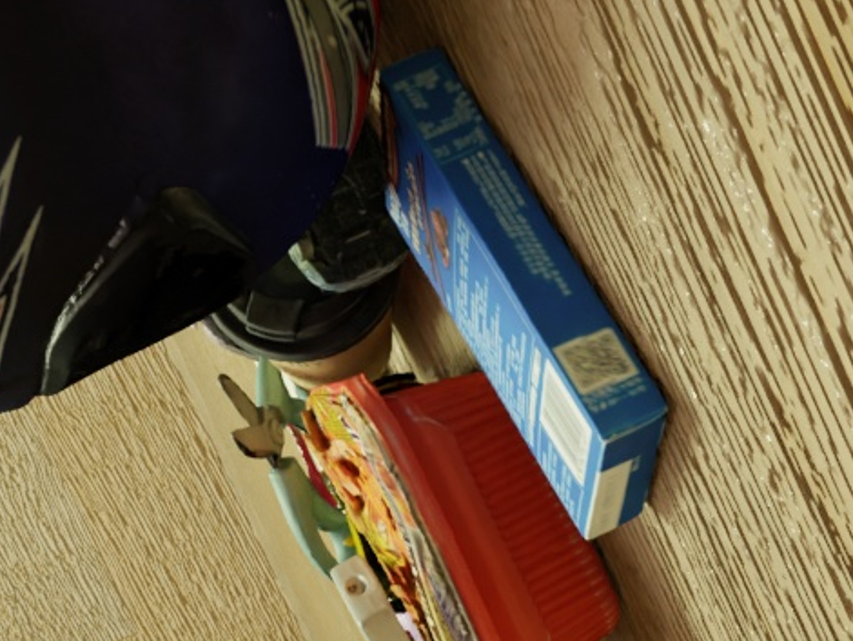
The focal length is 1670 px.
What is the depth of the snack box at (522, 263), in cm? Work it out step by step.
Edge pixels: (380, 74), (646, 501)
True size ≈ 17.2 cm
Size in the image = √((646 - 380)² + (501 - 74)²) = 503 px
Depth = focal length · true size / size in the image = 1670 · 17.2 / 503 = 57.1 cm
